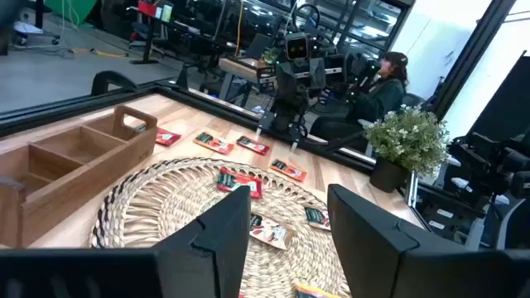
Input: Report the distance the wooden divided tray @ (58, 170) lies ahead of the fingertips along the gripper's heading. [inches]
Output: 7.5 in more.
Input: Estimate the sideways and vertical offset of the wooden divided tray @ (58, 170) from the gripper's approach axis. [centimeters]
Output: Go 25.8 cm left and 7.3 cm down.
